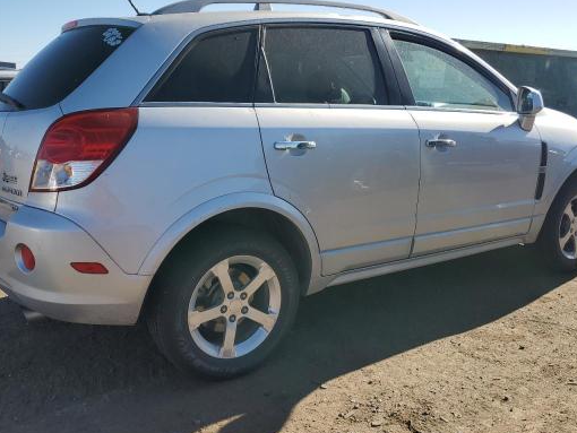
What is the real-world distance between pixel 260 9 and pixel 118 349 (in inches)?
84.5

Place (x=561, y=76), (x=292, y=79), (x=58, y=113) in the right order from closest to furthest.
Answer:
(x=58, y=113) → (x=292, y=79) → (x=561, y=76)

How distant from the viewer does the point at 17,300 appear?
289 centimetres

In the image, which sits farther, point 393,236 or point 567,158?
point 567,158

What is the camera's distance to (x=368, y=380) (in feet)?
10.4

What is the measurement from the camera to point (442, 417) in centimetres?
286

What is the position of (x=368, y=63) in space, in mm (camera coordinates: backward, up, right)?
(-3602, 936, 488)

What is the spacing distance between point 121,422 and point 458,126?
104 inches

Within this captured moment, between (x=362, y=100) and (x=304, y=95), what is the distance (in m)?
0.43

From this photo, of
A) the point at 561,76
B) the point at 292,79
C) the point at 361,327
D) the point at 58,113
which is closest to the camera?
the point at 58,113

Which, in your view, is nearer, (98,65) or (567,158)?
(98,65)

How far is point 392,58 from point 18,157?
2.24 meters

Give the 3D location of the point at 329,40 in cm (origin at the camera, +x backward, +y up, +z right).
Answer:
(-347, 104, 24)

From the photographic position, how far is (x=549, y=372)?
3279 millimetres

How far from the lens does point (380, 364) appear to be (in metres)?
3.36

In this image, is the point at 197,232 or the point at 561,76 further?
the point at 561,76

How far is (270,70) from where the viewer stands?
3.17 metres

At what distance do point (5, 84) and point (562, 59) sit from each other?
9.22 metres

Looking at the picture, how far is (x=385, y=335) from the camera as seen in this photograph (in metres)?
3.73

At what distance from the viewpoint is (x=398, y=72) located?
3689mm

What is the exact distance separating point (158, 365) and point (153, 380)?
0.48 feet

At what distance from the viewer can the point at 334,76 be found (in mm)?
3437

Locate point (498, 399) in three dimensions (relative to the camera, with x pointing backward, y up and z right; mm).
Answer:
(-3012, -916, 1050)
